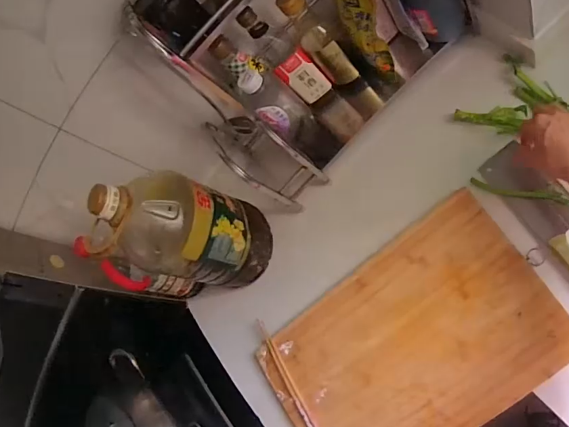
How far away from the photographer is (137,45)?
566 millimetres

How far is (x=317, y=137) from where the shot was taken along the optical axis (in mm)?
664

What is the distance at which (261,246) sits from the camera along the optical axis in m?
0.756

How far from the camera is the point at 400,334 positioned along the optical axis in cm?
58.0

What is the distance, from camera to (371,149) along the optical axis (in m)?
0.708

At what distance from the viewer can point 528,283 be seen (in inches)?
19.50

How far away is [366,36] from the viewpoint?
0.644 m

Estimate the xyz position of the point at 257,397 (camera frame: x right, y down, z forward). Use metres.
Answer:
(-0.066, 0.325, 0.712)

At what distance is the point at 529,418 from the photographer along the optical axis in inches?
38.90

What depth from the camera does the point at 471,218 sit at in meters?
0.573
